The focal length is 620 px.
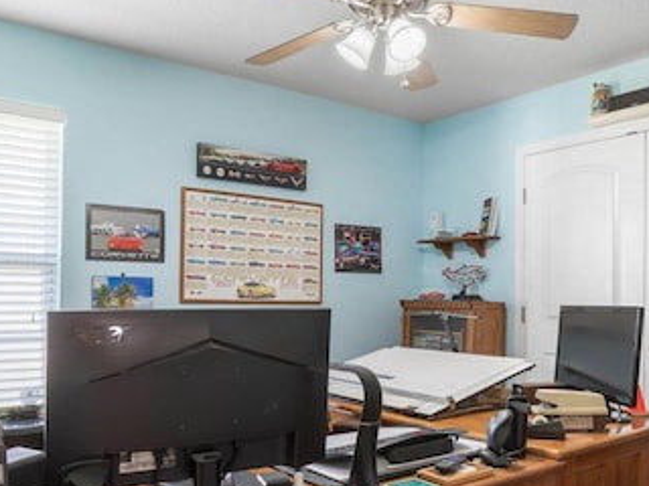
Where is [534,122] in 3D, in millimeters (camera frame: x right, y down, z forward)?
(1435, -806, 4311)

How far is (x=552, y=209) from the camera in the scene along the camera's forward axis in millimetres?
4142

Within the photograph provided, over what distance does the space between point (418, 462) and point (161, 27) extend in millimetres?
2672

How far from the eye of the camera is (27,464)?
3.80 feet

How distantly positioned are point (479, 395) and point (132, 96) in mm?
2615

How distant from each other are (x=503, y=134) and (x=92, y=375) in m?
3.90

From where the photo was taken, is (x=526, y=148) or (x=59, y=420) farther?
(x=526, y=148)

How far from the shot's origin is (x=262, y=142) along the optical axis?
14.0ft

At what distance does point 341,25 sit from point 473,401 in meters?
1.56

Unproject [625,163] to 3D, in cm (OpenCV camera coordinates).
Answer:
(182, -47, 378)

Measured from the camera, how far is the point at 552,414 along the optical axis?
2.04 m

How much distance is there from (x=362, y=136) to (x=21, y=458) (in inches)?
153

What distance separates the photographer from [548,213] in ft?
13.7

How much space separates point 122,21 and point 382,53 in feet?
4.69

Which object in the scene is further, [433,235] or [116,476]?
[433,235]

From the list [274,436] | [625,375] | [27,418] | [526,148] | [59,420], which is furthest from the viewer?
[526,148]

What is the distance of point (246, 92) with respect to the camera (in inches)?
166

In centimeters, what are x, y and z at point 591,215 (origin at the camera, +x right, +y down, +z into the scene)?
(169, -16, 393)

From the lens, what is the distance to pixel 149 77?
151 inches

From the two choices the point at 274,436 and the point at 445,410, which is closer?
the point at 274,436

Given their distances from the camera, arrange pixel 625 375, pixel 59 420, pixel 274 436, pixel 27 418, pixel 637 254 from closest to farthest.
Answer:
pixel 59 420 → pixel 274 436 → pixel 625 375 → pixel 27 418 → pixel 637 254

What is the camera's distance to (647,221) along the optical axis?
3650 mm

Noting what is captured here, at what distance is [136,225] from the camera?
3.72 meters
